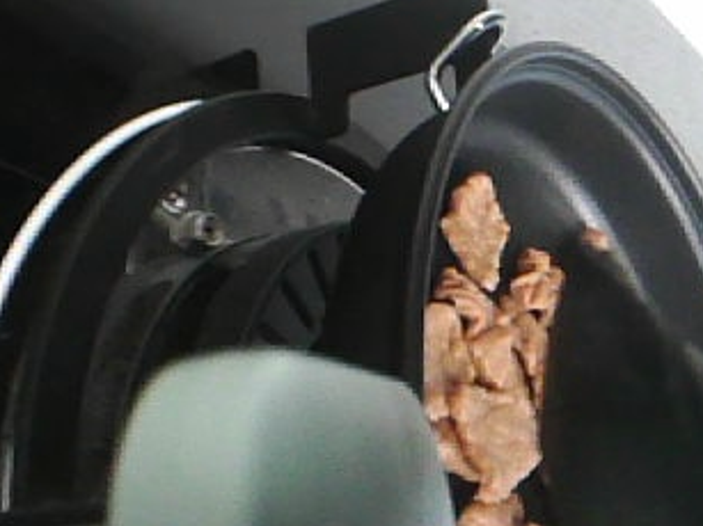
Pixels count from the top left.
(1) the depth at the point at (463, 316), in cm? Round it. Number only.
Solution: 21
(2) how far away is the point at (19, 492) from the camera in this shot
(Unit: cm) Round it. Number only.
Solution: 18
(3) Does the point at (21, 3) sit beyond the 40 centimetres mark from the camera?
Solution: No
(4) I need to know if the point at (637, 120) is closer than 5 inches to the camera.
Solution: No
